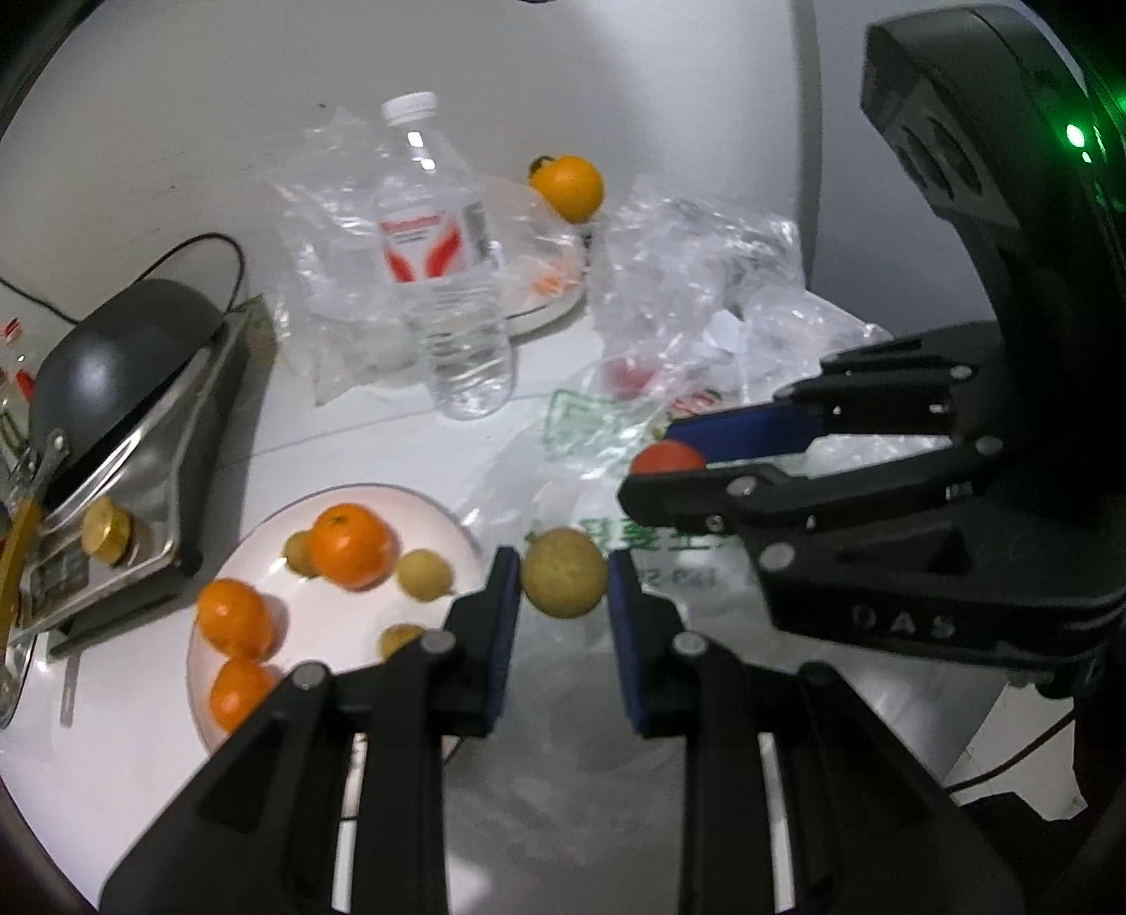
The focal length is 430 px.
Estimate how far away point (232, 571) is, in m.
0.188
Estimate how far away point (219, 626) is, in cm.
14.6
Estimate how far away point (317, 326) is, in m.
0.306
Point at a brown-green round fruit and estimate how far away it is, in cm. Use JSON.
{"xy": [565, 583], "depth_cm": 10.8}
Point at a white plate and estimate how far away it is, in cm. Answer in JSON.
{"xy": [231, 562], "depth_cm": 19.0}
